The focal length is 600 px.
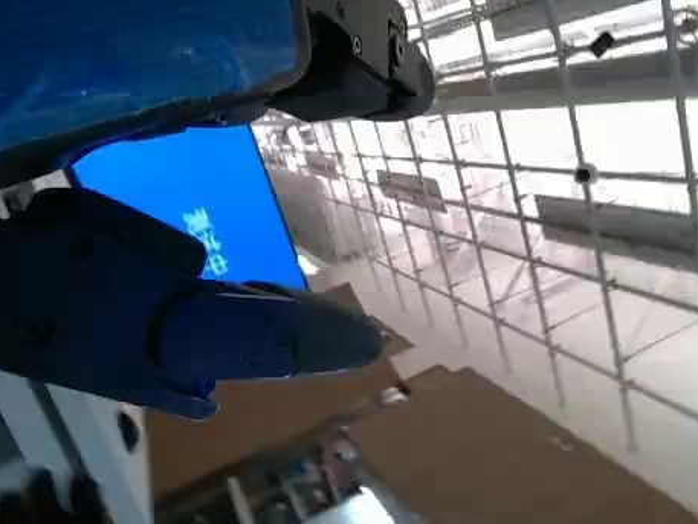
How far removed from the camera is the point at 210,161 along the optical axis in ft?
3.469

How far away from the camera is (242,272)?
1126mm

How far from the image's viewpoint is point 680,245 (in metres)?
2.808

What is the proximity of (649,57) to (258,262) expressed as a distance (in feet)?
6.802

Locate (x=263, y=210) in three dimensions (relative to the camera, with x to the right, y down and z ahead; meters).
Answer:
(-0.162, -0.098, 1.125)

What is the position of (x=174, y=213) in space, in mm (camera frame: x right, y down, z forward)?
(-303, -85, 1022)

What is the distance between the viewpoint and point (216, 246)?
107.2cm

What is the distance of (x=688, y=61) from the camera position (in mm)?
2280

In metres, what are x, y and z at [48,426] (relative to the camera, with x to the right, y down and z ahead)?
(-0.501, 0.275, 0.969)

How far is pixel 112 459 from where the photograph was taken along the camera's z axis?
1.001m

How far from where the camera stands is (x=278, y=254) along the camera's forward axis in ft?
3.850

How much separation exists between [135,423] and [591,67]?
8.066ft

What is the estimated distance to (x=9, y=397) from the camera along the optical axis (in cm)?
94.1

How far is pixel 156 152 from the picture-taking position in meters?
1.021
